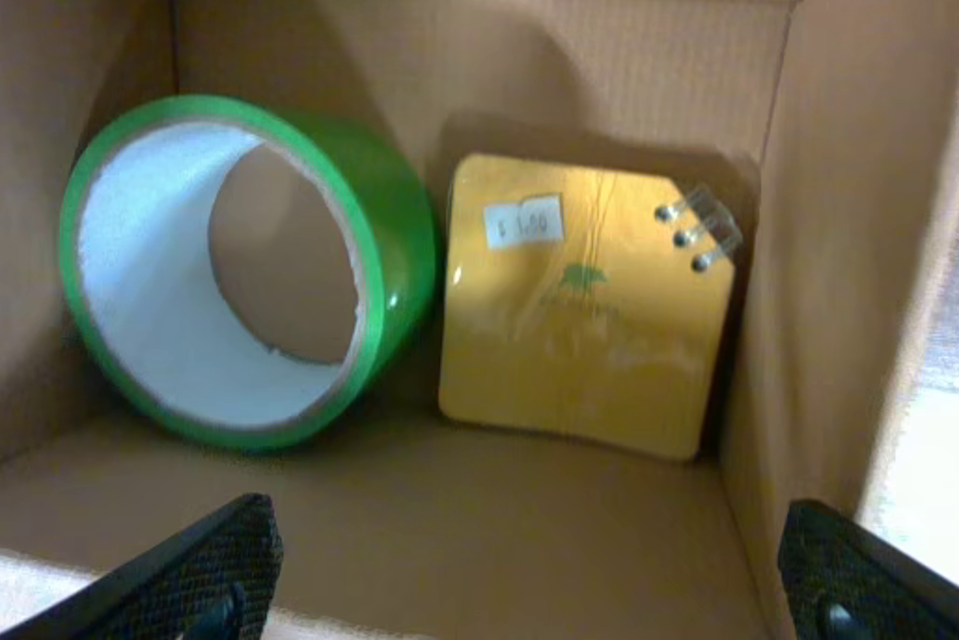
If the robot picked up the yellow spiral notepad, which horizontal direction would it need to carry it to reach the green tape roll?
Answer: left
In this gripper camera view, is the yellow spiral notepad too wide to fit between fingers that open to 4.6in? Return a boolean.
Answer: false
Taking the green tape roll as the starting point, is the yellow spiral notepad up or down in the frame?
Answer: up
